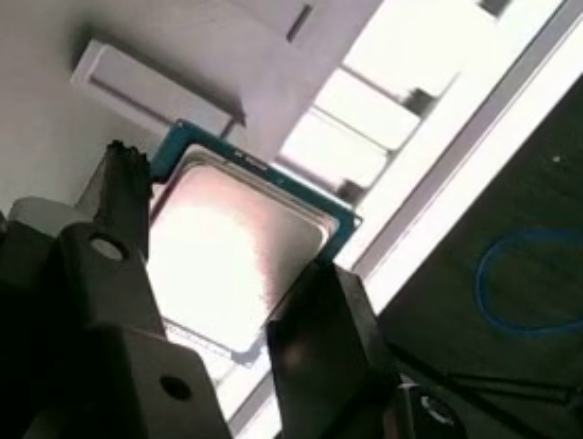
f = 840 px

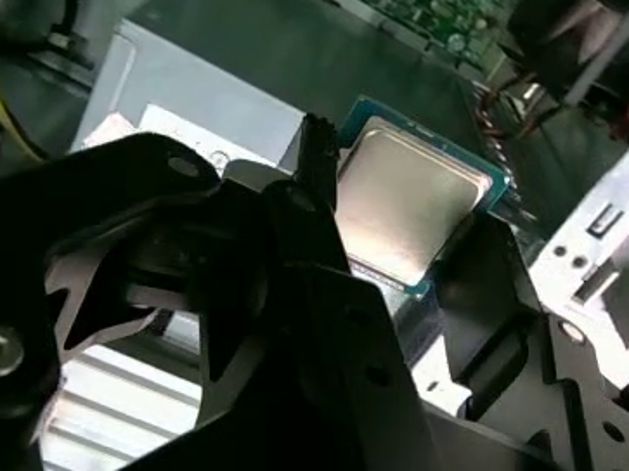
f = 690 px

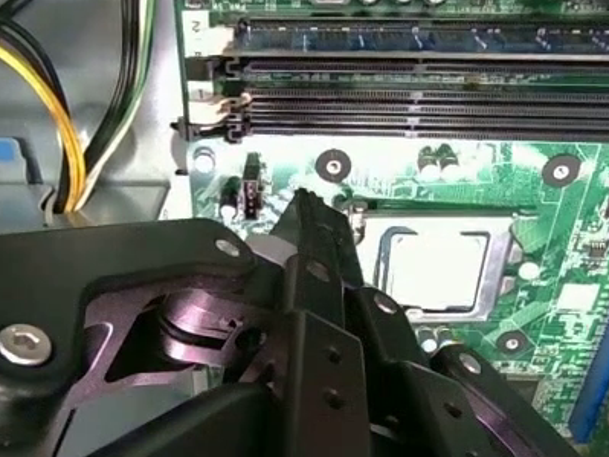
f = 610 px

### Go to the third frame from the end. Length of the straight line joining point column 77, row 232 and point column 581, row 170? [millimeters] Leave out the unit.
1265

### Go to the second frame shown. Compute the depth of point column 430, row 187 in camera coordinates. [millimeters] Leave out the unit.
149

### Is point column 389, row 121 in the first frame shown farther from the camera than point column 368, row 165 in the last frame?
yes

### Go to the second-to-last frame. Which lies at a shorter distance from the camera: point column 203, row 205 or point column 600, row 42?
point column 203, row 205

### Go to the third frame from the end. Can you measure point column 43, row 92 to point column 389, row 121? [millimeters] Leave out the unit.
121

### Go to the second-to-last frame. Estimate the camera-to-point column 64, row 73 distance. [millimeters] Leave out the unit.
359

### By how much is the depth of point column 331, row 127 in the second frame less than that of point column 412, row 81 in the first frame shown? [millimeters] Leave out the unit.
156

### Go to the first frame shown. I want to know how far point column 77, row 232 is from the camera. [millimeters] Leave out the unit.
114

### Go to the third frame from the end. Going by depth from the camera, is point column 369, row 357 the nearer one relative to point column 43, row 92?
yes

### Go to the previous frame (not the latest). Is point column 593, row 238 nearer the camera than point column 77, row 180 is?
no

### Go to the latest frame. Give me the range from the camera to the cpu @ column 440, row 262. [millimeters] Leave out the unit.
219

